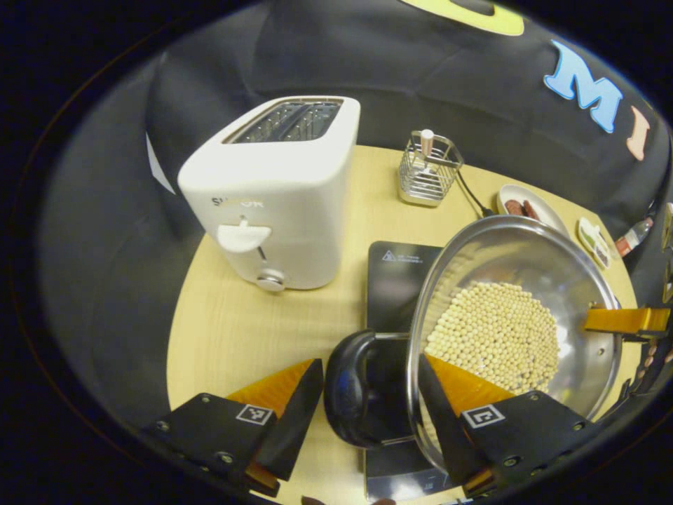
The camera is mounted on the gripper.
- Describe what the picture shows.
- A gripper reaches over a light wooden table holding a white toaster, a small wire basket and a metal pot of pale round beans or beads on a black cooktop.
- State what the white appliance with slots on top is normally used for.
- Toasting bread
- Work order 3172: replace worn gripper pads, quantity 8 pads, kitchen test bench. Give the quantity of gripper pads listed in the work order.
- 8 pads
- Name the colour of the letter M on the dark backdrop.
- The letter M is light blue.
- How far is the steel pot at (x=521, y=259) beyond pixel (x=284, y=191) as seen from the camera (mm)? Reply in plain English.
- The additional distance from the camera to the steel pot at (x=521, y=259), beyond pixel (x=284, y=191), is 64 millimeters.
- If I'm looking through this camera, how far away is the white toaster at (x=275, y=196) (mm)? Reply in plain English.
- The white toaster at (x=275, y=196) appears at a camera distance of 117 millimeters.
